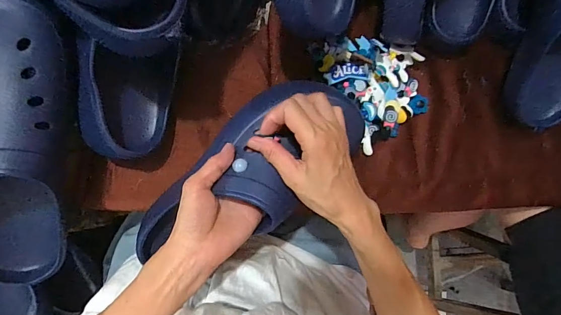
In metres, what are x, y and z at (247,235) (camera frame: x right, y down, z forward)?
(-0.033, 0.079, 0.362)

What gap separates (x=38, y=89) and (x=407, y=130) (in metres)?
0.421

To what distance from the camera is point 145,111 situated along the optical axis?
402 mm

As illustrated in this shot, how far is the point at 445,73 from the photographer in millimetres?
500

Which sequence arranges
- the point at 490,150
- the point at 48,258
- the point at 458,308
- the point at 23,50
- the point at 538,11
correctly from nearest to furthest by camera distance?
the point at 23,50
the point at 48,258
the point at 538,11
the point at 490,150
the point at 458,308

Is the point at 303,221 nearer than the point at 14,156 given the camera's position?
No

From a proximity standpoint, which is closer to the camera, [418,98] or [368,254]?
[368,254]

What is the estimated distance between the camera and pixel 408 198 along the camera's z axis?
1.598 feet

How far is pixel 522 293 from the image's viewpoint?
62.0cm

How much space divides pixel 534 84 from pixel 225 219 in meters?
0.430

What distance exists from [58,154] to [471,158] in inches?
19.62

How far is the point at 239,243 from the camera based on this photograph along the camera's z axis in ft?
1.150

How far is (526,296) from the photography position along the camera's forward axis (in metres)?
0.613

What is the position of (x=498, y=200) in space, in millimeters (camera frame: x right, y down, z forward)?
(313, 62, 516)

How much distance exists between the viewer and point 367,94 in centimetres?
45.7

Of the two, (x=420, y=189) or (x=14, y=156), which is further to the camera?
(x=420, y=189)

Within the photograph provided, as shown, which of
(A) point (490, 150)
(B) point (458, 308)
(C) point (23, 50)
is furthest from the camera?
(B) point (458, 308)

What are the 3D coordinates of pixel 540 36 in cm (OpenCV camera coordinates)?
(31.7, -14.7, 43.9)

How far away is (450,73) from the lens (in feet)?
1.650

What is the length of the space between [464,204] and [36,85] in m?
0.523

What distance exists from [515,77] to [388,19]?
7.90 inches

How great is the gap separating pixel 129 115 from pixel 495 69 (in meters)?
0.492

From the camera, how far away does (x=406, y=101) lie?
0.477 meters
